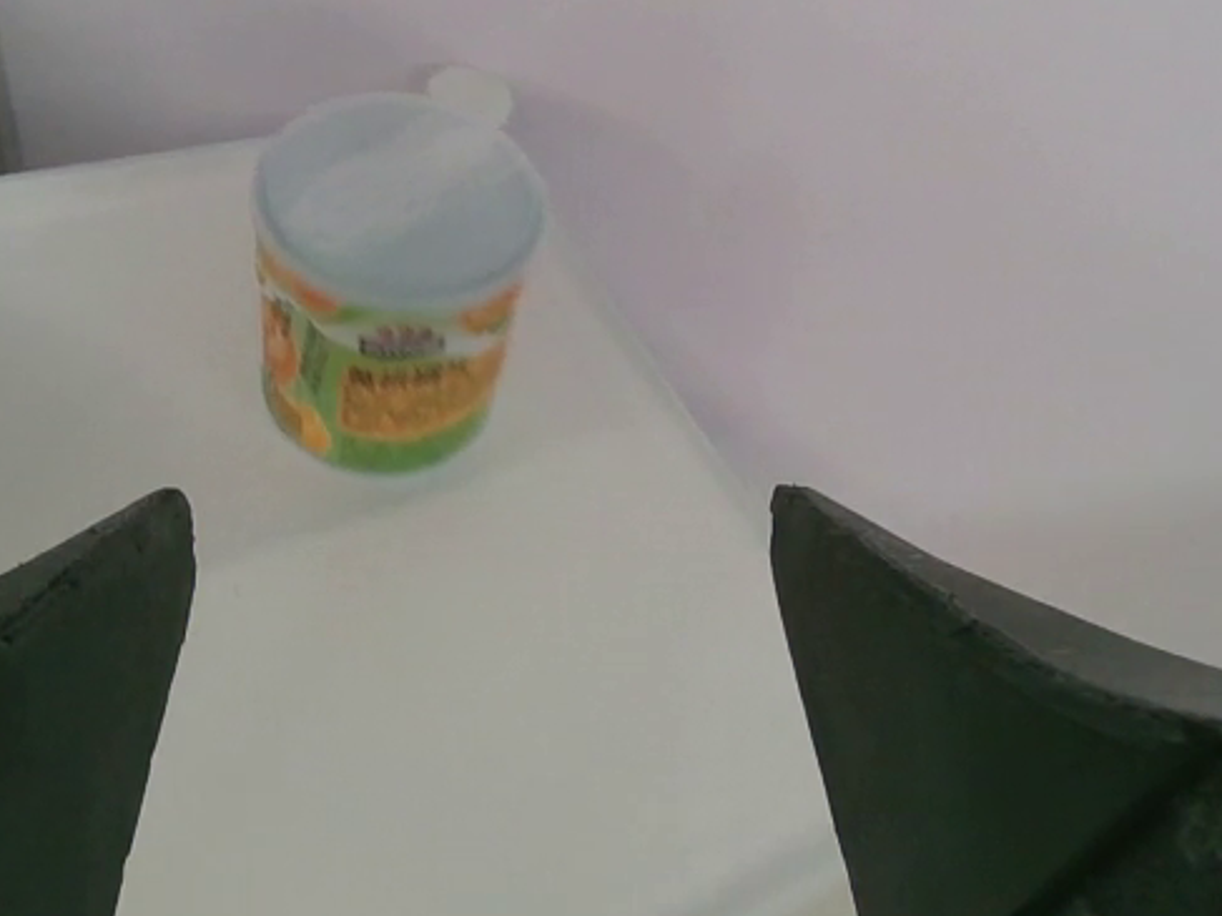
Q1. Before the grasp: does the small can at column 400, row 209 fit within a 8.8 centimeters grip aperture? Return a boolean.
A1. true

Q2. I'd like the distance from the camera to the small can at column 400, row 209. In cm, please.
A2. 24.5 centimeters

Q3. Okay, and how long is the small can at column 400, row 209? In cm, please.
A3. 10.6 centimeters

